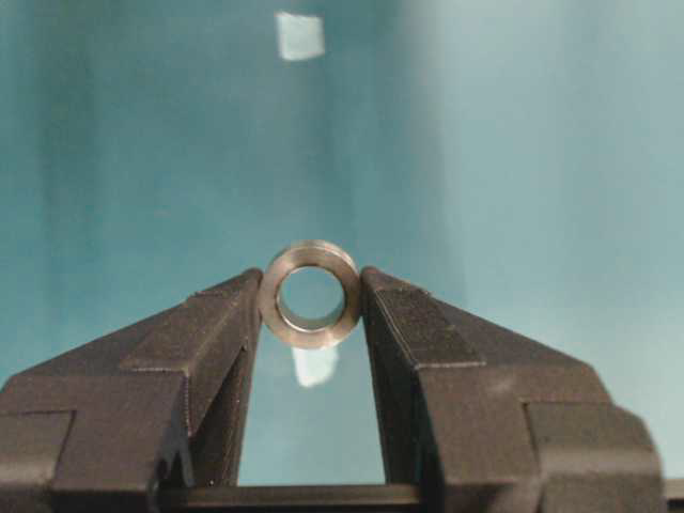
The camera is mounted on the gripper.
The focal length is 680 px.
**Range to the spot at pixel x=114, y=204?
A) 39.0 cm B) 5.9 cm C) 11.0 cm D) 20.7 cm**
D

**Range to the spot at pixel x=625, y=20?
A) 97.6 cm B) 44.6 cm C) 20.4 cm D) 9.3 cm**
C

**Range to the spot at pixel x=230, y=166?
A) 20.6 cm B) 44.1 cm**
A

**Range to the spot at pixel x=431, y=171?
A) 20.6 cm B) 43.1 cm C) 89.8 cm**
A

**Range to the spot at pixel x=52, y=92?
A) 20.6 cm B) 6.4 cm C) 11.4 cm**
A

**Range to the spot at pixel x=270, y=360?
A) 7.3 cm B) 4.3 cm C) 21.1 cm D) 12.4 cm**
C

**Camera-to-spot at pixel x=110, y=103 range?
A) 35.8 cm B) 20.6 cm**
B

